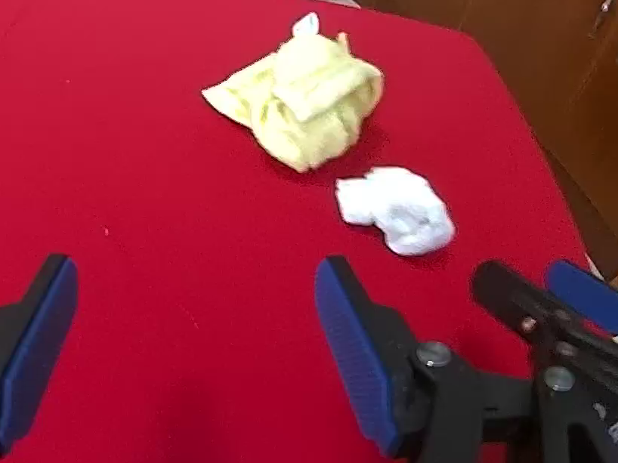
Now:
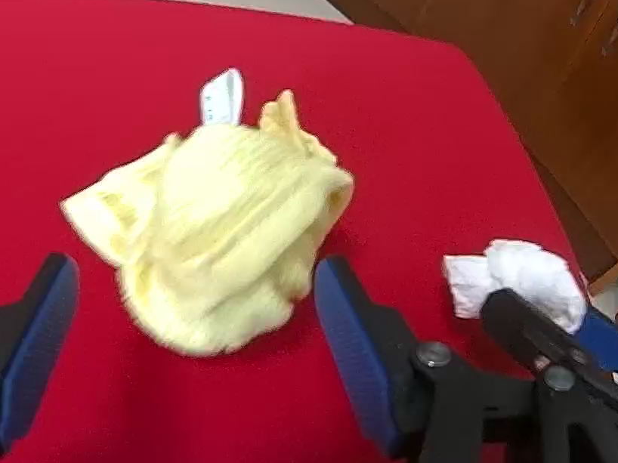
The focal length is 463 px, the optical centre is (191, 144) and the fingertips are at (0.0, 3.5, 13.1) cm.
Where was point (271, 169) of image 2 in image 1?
[337, 58]
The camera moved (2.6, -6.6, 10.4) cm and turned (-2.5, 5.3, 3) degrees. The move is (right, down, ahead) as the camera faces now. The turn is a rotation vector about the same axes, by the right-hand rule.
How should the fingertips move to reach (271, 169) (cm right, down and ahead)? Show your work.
Match in image 1: (337, 58)
Lens distortion: small
With the camera's turn undone = (337, 58) rotated by (2.5, -5.3, -3) degrees = (287, 33)
Shift in y = 33 - 169 = -136 px
Pixels from centre = 33 - 144 = -111 px
Depth = (focal length * move down - pixels from centre * move ahead) / shift = (463 * (-6.6) - (-111) * 10.4) / (-136) = (-3055.8 - (-1154.4)) / (-136) = -1901.4 / (-136) = 14.0 cm
Right of the camera = (x - centre x) * depth / focal length = (271 - 191) * 14.0 / 463 = 2.4 cm
Down from the camera = (y - centre y) * depth / focal length = (169 - 144) * 14.0 / 463 = 0.8 cm
From the fingertips = (right, down, depth) - fingertips = (2.4, 0.8, 14.0) - (0.0, 3.5, 13.1) = (2.4, -2.7, 0.9) cm
Between the fingers? no
